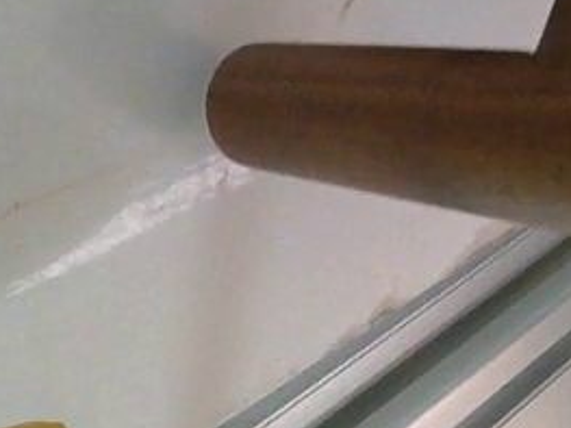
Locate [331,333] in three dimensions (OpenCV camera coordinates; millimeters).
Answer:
(9, 23, 172)

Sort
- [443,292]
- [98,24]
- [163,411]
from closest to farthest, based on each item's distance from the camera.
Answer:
[98,24]
[163,411]
[443,292]

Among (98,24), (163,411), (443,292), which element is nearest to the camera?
(98,24)

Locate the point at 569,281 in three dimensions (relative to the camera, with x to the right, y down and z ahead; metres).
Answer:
(0.071, 0.017, 0.209)

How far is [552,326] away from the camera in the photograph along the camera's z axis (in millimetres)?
210

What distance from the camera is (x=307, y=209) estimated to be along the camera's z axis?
0.162 metres

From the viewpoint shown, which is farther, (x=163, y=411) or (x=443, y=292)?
(x=443, y=292)

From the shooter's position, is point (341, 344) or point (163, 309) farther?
point (341, 344)

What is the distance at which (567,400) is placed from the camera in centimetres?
22.1

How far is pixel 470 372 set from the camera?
197 millimetres

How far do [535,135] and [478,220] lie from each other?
0.107 meters

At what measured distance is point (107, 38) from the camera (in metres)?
0.135

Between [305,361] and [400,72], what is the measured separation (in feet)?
0.280

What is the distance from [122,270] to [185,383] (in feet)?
0.084

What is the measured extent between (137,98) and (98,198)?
17 mm

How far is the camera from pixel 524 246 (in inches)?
7.74

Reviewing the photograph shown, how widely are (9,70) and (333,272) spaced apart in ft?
0.236

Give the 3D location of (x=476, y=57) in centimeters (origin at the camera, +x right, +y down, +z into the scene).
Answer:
(2.1, -1.7, 9.3)

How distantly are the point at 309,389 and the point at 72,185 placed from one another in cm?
6.5

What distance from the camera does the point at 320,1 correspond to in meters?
0.153

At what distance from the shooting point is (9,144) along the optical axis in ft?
0.429

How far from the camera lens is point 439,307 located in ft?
0.611
